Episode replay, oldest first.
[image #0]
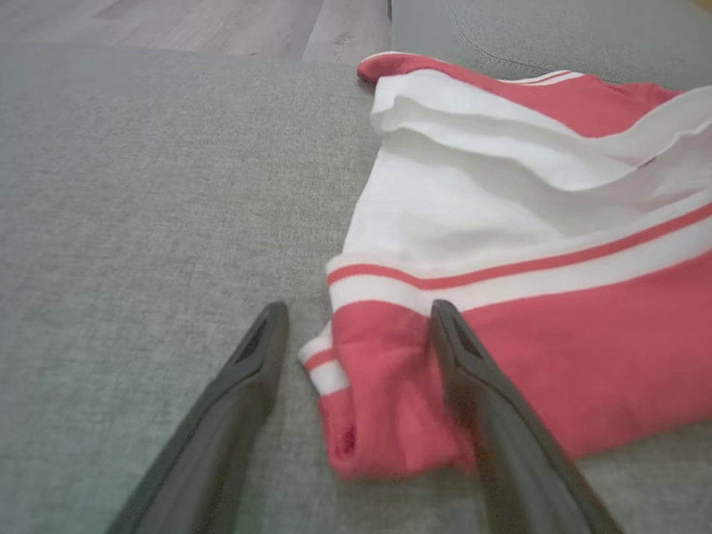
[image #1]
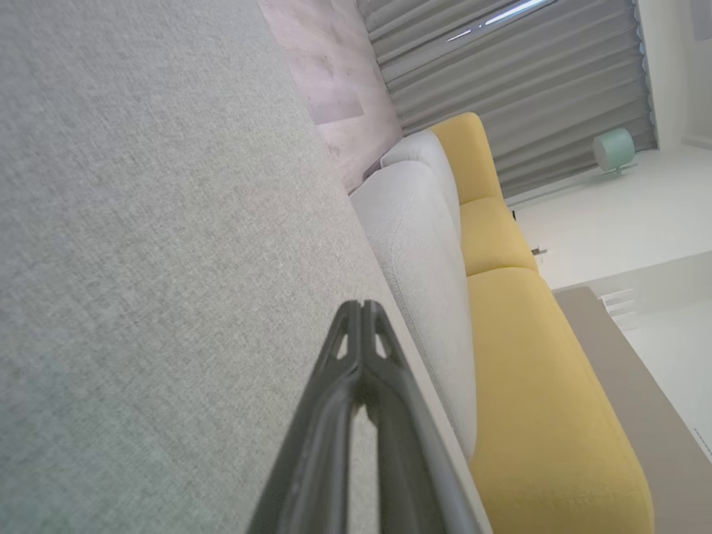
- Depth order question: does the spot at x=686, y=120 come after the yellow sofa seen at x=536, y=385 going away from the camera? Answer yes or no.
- yes
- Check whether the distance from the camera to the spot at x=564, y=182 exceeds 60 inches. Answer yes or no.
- yes
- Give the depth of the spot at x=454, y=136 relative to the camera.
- 103.4 inches
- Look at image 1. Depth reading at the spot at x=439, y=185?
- 60.1 inches
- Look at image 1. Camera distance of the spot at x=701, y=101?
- 105.8 inches
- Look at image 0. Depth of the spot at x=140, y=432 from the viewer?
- 3.1 inches
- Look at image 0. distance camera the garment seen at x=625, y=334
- 3.9 inches
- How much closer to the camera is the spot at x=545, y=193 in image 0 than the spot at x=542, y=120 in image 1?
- 119.3 inches
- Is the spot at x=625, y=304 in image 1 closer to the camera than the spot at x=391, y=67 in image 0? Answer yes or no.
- no
